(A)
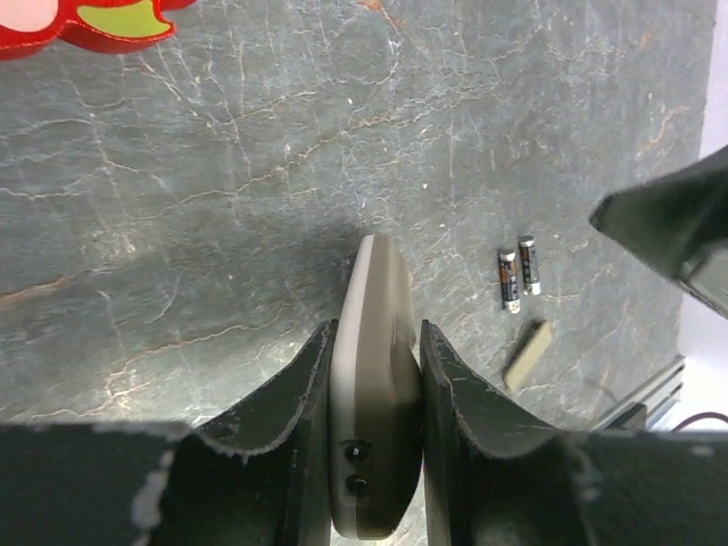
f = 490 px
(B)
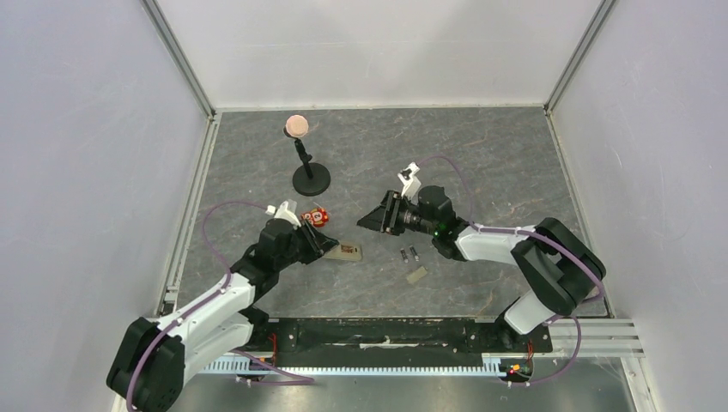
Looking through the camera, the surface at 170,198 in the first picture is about seventeen centimetres away.
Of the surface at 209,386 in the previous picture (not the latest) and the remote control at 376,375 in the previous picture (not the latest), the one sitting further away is the surface at 209,386 in the previous picture (not the latest).
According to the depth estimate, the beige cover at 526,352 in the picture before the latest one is thirty-five centimetres from the camera.
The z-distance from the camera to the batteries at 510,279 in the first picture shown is thirty-two centimetres.
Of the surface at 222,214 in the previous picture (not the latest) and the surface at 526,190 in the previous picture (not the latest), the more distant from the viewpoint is the surface at 526,190 in the previous picture (not the latest).
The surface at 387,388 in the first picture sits eleven centimetres from the camera.
